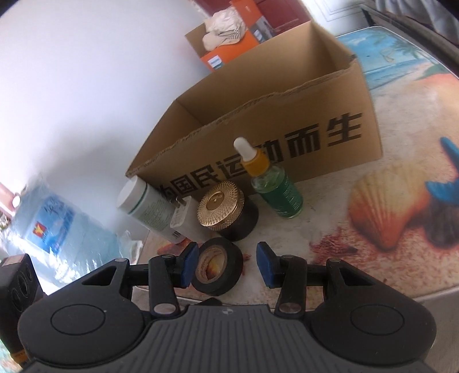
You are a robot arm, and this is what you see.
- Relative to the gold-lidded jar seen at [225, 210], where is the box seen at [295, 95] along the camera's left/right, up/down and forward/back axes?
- Right: 5.2cm, then up: 8.9cm, then back: 7.0cm
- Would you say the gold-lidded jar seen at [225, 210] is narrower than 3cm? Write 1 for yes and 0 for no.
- 0
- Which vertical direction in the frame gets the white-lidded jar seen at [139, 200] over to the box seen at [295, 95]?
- Up
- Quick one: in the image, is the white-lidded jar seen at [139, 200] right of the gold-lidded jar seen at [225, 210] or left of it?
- Left
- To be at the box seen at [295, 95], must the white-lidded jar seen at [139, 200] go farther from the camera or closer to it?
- Closer
